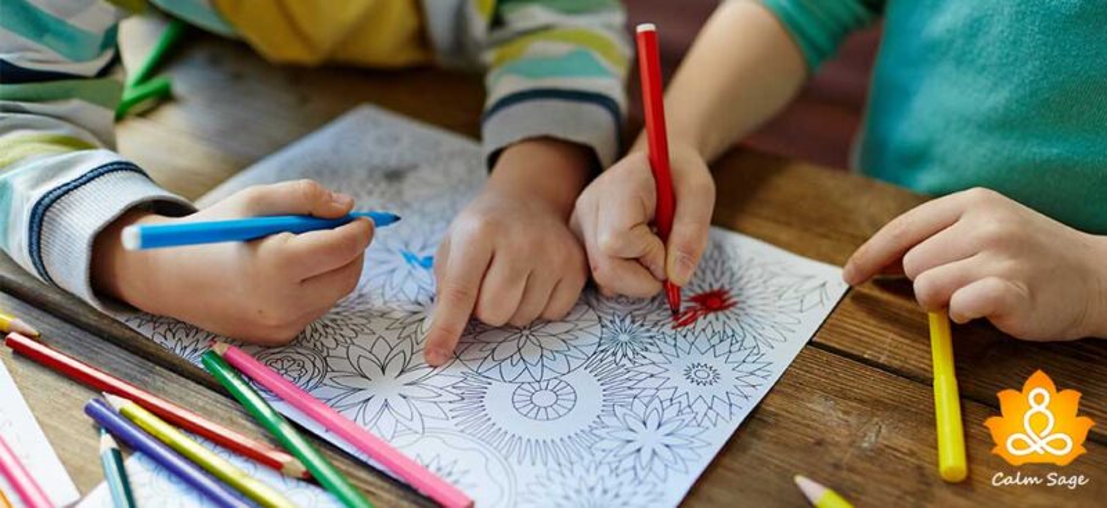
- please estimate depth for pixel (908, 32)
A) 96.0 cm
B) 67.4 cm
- A) 96.0 cm
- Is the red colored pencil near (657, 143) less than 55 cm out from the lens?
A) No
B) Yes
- A) No
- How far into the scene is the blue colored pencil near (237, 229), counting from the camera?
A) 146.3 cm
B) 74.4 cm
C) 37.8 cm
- B) 74.4 cm
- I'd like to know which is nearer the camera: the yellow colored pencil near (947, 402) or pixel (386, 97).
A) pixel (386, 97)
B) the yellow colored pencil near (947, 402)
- B) the yellow colored pencil near (947, 402)
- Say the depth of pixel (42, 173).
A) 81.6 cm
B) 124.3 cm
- A) 81.6 cm
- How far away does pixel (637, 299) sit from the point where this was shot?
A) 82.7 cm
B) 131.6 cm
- A) 82.7 cm
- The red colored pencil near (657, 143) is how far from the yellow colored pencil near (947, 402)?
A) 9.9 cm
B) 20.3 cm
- B) 20.3 cm
